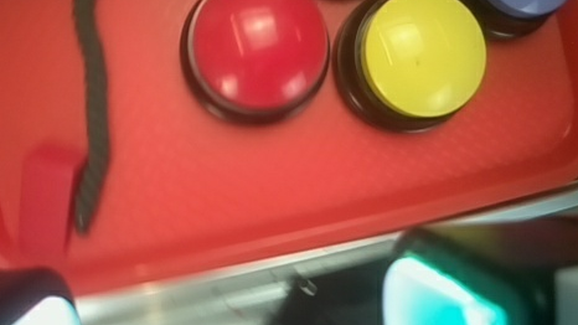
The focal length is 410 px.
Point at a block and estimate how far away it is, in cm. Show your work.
Pixel: (47, 199)
Edges: (20, 200), (72, 209)
Size in the image = sqrt((72 - 20)^2 + (209 - 200)^2) = 53 px
Real size: about 3.2 cm
Depth = focal length * real size / size in the image = 410 * 3.2 / 53 = 24.8 cm
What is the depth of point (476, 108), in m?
0.256
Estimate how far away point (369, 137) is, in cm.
25.1
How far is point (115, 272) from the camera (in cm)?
23.5
